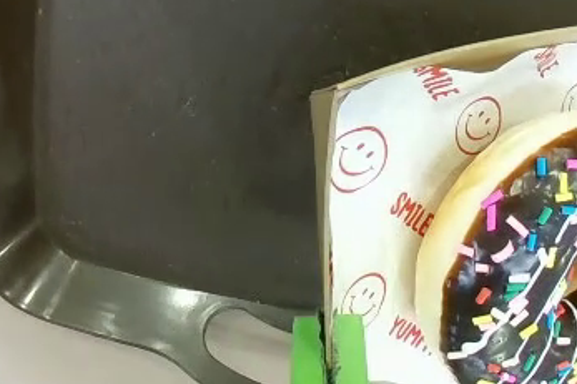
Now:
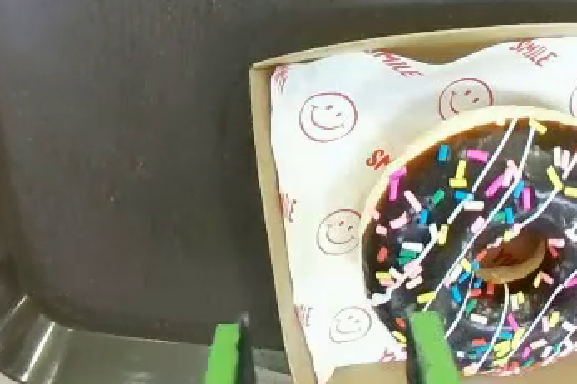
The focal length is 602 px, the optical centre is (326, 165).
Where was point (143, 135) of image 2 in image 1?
[196, 75]
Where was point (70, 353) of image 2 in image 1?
[73, 284]
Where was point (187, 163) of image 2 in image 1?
[233, 109]
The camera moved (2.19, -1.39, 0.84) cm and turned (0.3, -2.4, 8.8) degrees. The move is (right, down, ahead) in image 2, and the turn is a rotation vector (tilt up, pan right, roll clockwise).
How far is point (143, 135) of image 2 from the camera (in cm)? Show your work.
In image 1: (196, 75)
Lens distortion: small
Corrected for the turn = (196, 75) rotated by (-0.3, 2.4, -8.8) degrees = (210, 98)
Disparity in x = 210 − 143 = 67 px
Pixels from centre = 210 − 326 = -116 px
Depth = (focal length × move right − pixels from centre × move ahead) ÷ disparity = (602 × 2.19 − (-116) × 0.84) ÷ 67 = (1318.38 − (-97.44)) ÷ 67 = 1415.82 ÷ 67 = 21.1 cm
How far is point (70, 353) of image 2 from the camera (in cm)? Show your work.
In image 1: (73, 284)
Lens distortion: too large to triangulate
Estimated depth ≈ 23.9 cm
